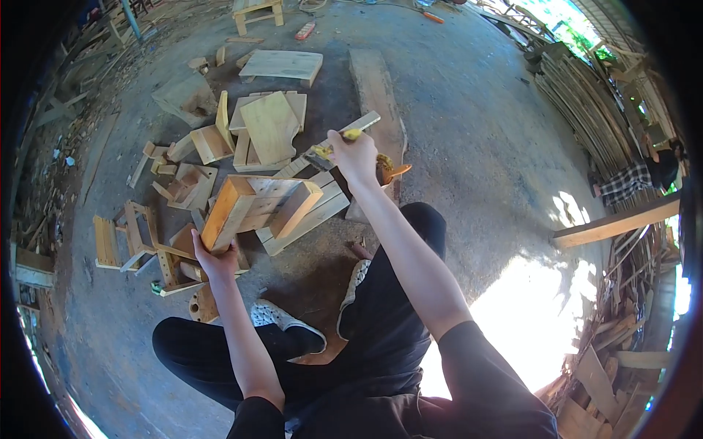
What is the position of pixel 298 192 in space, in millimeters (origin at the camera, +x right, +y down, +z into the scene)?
(-146, -94, 599)

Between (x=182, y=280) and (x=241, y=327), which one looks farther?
(x=182, y=280)

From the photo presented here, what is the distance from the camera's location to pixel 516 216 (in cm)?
96.4

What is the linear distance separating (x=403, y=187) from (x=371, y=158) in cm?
55.5

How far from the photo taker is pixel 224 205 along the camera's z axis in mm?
384

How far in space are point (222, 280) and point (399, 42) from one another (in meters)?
1.595

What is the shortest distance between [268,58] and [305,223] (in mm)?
902

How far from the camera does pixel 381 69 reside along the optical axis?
0.907 metres

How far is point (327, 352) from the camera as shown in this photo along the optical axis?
2.372 feet

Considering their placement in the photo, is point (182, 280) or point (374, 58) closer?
point (182, 280)

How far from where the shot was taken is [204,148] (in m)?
0.715

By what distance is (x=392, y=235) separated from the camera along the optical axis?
346 mm

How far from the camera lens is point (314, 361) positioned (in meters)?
0.705

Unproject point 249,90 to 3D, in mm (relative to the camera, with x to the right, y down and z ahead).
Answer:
(-504, -672, 876)

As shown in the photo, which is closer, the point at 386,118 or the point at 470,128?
the point at 386,118

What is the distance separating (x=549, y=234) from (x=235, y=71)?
2064mm

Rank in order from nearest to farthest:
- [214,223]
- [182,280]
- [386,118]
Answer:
[214,223], [182,280], [386,118]

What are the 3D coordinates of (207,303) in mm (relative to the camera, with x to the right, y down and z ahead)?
(-503, 266, 635)

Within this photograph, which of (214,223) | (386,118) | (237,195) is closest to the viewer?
(237,195)

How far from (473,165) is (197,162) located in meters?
1.299

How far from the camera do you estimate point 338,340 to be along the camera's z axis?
72.3 cm

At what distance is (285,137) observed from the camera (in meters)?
0.760

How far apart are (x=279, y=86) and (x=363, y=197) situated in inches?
35.77
